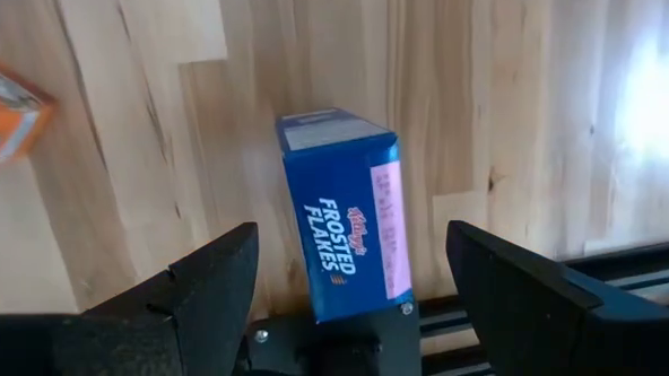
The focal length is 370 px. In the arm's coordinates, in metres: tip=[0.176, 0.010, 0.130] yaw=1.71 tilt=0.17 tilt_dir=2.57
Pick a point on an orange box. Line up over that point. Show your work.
Orange box: at (2, 108)
Going straight down, the gripper lands at: (344, 209)
Error right in the image ≈ -0.158 m
Error up in the image ≈ 0.033 m
Image right, in the arm's axes = (cos(yaw), sin(yaw)) = (cos(1.71), sin(1.71)) = (-0.139, 0.990)
Image up, in the arm's axes = (-sin(yaw), cos(yaw)) = (-0.990, -0.139)
Move = error right * image right + error up * image up = -0.158 * (-0.139, 0.990) + 0.033 * (-0.990, -0.139) = (-0.011, -0.161) m
Goal = tip + move = (0.176, 0.010) + (-0.011, -0.161) = (0.165, -0.151) m
Length of the move = sqrt((-0.011)^2 + (-0.161)^2) = 0.161 m
Lined up before the move (within 0.02 m)? 0.161 >= 0.02, so no
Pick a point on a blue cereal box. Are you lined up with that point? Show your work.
Blue cereal box: at (341, 163)
Going straight down, the gripper lands at: (344, 209)
Error right in the image ≈ -0.002 m
Error up in the image ≈ 0.017 m
Image right, in the arm's axes = (cos(yaw), sin(yaw)) = (cos(1.71), sin(1.71)) = (-0.139, 0.990)
Image up, in the arm's axes = (-sin(yaw), cos(yaw)) = (-0.990, -0.139)
Move = error right * image right + error up * image up = -0.002 * (-0.139, 0.990) + 0.017 * (-0.990, -0.139) = (-0.017, -0.004) m
Goal = tip + move = (0.176, 0.010) + (-0.017, -0.004) = (0.159, 0.006) m
Length of the move = sqrt((-0.017)^2 + (-0.004)^2) = 0.017 m
Lined up (within 0.02 m)? 0.017 < 0.02, so yes
